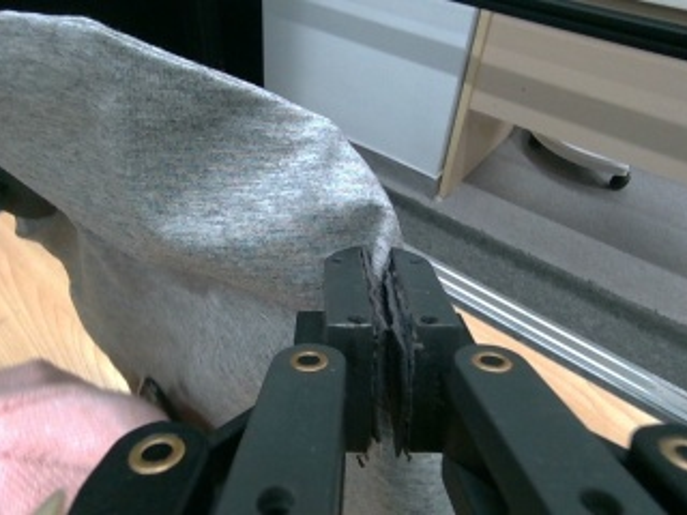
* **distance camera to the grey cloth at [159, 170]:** 0.115 meters
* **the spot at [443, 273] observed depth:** 1.274 meters
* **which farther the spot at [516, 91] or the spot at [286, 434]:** the spot at [516, 91]
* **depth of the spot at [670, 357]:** 1.124 meters
